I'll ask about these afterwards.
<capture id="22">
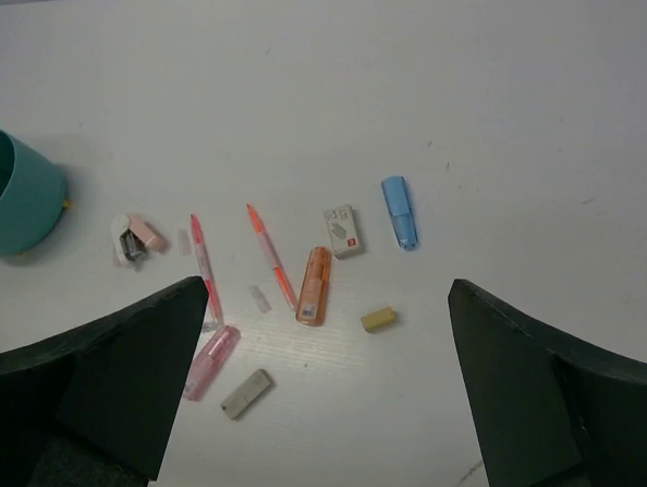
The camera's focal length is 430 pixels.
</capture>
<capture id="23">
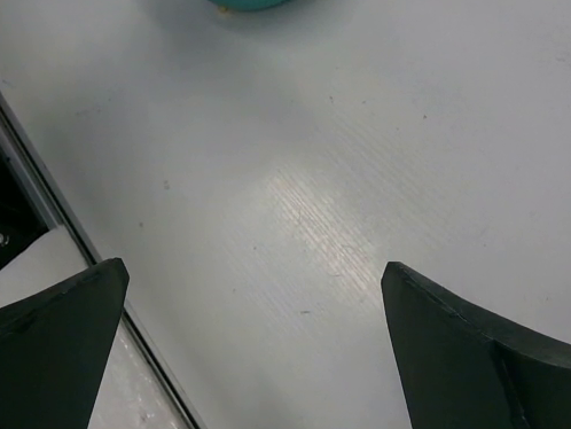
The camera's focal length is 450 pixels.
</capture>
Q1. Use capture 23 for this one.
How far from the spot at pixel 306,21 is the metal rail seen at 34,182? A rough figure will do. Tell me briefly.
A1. Around 297 millimetres.

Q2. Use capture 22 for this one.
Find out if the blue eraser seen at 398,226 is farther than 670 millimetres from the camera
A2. no

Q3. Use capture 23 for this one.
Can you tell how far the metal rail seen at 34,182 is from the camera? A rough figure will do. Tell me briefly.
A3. 418 millimetres from the camera.

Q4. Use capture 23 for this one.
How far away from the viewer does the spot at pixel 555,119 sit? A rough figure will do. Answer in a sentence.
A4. I'd estimate 335 millimetres.

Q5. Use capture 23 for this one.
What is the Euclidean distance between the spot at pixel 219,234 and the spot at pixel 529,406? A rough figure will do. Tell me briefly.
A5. Close to 312 millimetres.

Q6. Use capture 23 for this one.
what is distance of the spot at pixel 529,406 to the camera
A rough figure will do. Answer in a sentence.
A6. It's about 66 millimetres away.

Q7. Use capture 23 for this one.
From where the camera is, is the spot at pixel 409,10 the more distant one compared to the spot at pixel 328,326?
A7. yes

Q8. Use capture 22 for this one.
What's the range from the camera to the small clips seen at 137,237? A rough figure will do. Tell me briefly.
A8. Roughly 527 millimetres.

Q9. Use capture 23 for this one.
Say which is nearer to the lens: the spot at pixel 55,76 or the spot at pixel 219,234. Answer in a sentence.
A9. The spot at pixel 219,234 is nearer the lens.

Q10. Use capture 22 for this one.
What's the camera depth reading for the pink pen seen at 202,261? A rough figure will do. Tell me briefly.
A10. Somewhere near 510 millimetres.

